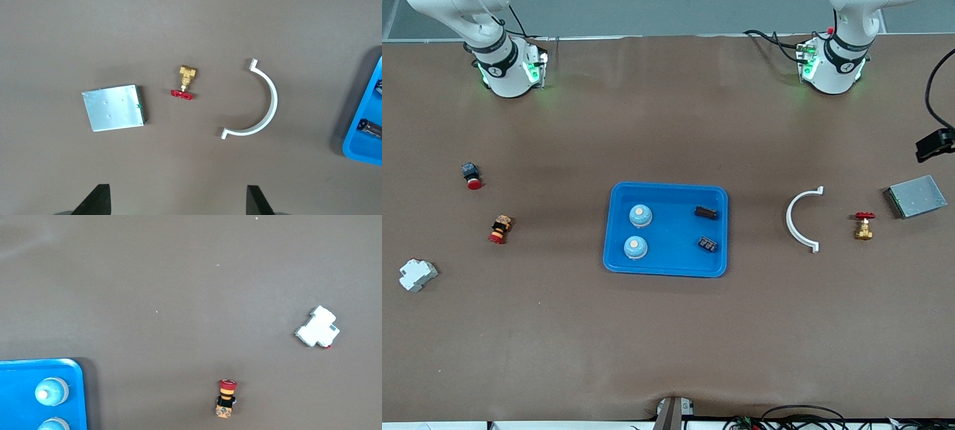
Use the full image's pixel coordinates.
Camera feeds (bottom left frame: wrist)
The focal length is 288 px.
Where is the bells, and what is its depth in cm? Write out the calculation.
Position in the image: (52, 393)
Edge pixels: (52, 377), (52, 406)
Size in pixels = 406 − 377 = 29 px
Real size ≈ 6.1 cm
Distance from the camera = focal length × real size ÷ size in pixels = 288 × 6.1 ÷ 29 = 60.6 cm
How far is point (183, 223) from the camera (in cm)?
61.1
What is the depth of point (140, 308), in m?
0.628
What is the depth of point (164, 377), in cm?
63.6
